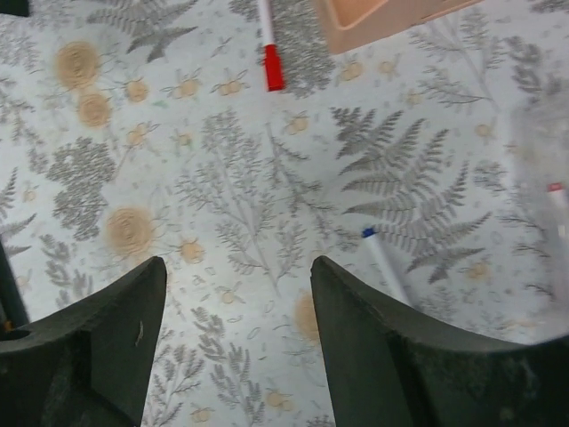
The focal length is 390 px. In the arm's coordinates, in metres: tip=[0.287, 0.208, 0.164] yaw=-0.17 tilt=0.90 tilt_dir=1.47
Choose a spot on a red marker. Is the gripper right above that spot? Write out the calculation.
Red marker: at (274, 76)
Going straight down, the gripper lands at: (257, 245)
Offset right in the picture ≈ 0.015 m
Offset up in the picture ≈ 0.131 m
Picture right, in the arm's axes = (cos(yaw), sin(yaw)) = (cos(-0.17), sin(-0.17)) = (0.986, -0.169)
Picture up, in the arm's axes = (-sin(yaw), cos(yaw)) = (0.169, 0.986)
Move = offset right · picture right + offset up · picture up = 0.015 · (0.986, -0.169) + 0.131 · (0.169, 0.986) = (0.037, 0.127) m
Goal = tip + move = (0.287, 0.208) + (0.037, 0.127) = (0.324, 0.335) m
Distance to move = √(0.037² + 0.127²) = 0.132 m
Lined up (within 0.02 m)? 0.132 ≥ 0.02, so no
